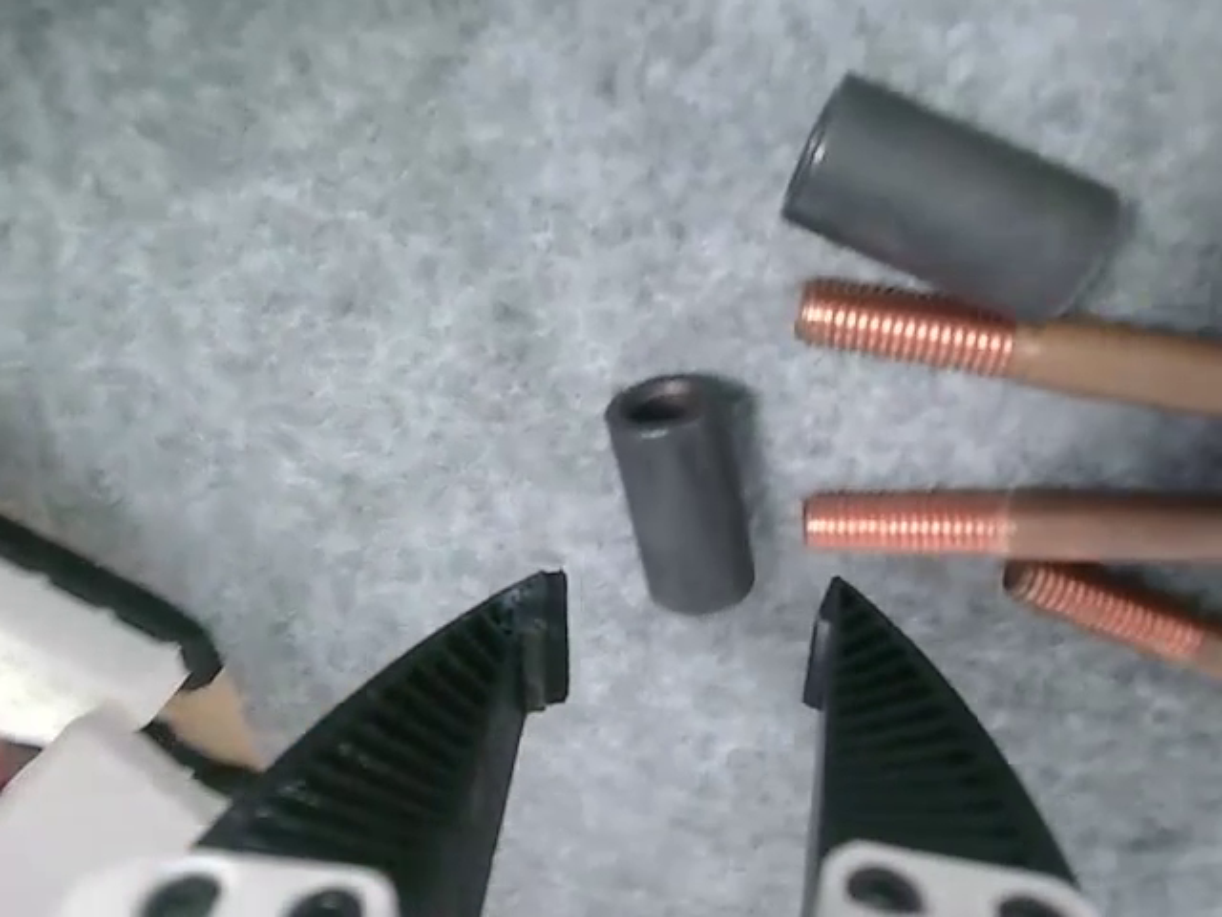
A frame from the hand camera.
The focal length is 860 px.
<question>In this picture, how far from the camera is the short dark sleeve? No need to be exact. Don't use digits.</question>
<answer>thirteen centimetres</answer>
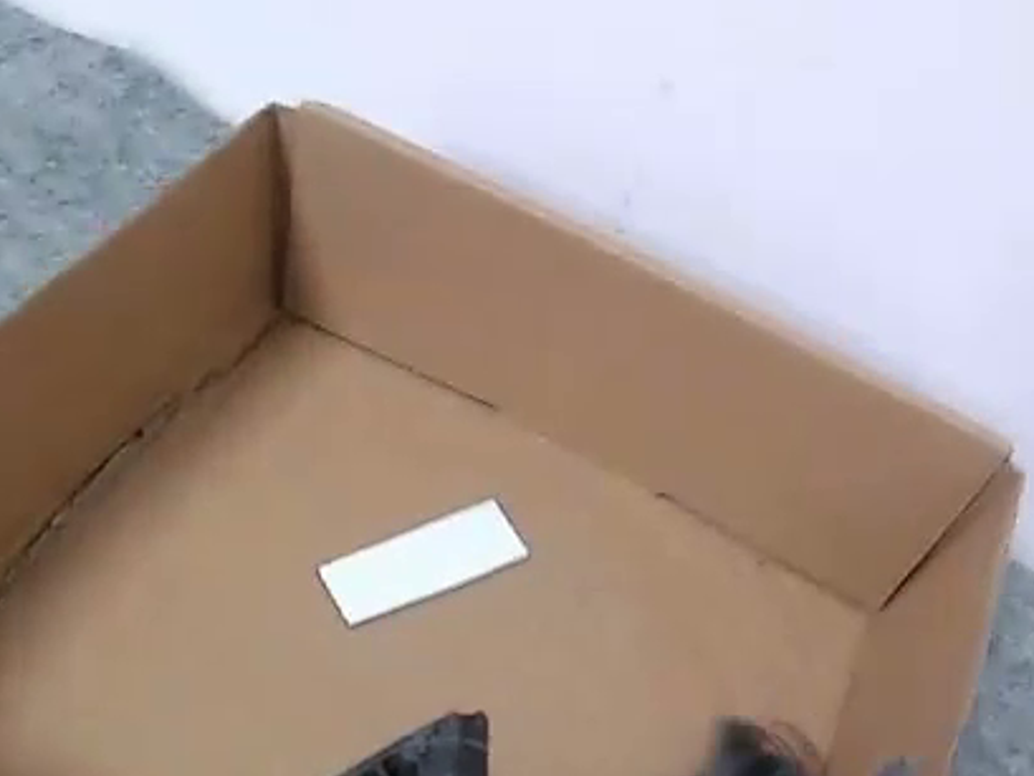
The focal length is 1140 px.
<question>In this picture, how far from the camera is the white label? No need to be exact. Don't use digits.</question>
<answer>twenty-eight centimetres</answer>
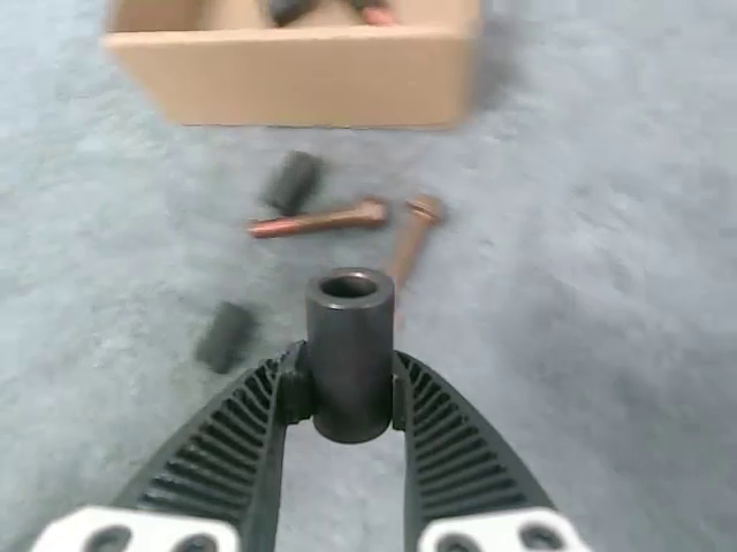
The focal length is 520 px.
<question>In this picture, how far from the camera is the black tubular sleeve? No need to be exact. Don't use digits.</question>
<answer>eleven centimetres</answer>
